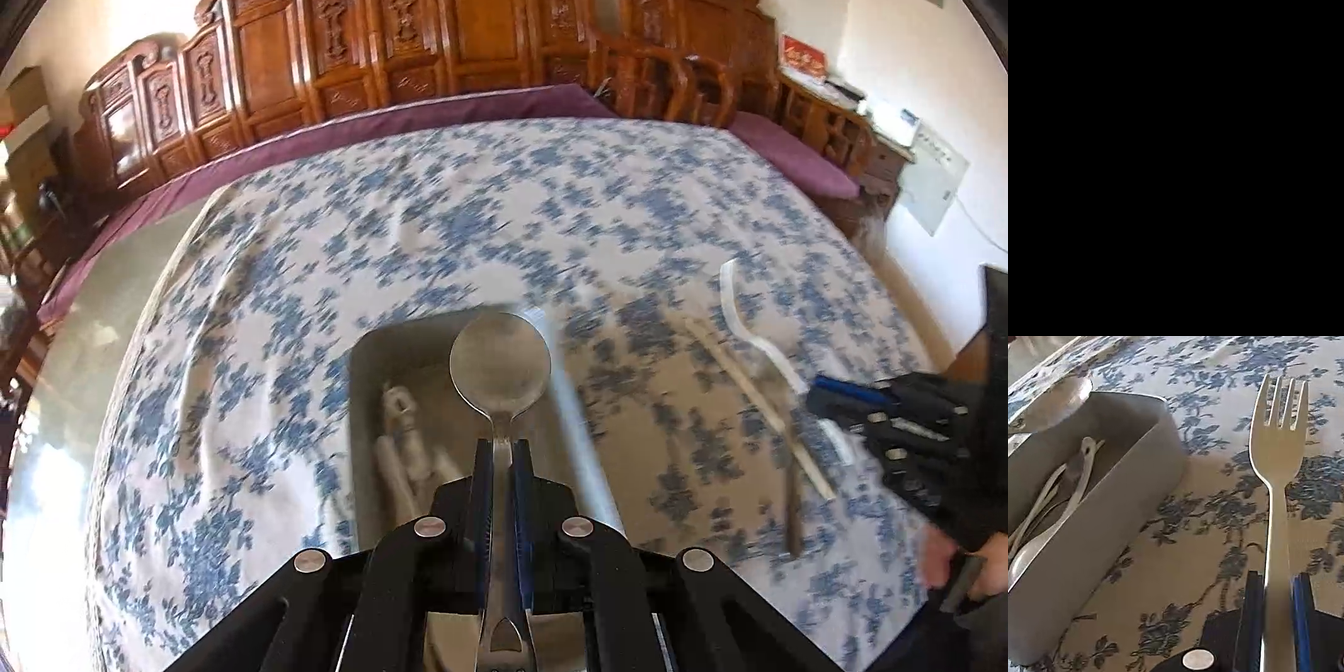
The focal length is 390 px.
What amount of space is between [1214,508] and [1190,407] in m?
0.142

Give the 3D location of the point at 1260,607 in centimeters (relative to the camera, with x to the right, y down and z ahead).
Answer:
(2.2, 2.8, 10.1)

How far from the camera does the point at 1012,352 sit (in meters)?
0.824

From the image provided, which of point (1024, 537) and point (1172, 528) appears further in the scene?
point (1024, 537)

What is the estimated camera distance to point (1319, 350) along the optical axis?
1.245 ft

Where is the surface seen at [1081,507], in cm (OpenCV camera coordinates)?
(-5.7, 0.2, 22.6)

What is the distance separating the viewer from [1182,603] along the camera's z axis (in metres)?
0.222

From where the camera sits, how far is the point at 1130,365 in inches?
19.18

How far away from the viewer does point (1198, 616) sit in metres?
0.213

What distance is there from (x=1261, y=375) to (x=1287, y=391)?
19.8 centimetres

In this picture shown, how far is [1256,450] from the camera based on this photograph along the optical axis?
0.535 ft

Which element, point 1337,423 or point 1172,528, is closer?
point 1172,528

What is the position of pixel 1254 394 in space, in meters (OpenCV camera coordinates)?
(0.071, -0.103, 0.351)

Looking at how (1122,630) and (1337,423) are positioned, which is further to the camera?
(1337,423)

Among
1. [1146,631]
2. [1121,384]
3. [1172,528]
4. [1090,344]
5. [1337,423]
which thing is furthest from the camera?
[1090,344]

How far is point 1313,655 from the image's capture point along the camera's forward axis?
3.19 inches

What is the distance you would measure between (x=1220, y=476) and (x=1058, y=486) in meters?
0.150

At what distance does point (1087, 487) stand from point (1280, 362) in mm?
237

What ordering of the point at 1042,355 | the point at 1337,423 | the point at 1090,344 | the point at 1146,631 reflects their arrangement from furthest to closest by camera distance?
the point at 1042,355, the point at 1090,344, the point at 1337,423, the point at 1146,631

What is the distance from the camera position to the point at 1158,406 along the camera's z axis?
0.288 metres

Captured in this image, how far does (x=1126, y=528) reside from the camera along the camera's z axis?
0.262 metres

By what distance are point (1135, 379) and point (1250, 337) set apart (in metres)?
0.152

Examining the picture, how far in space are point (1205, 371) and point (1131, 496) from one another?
0.212 m
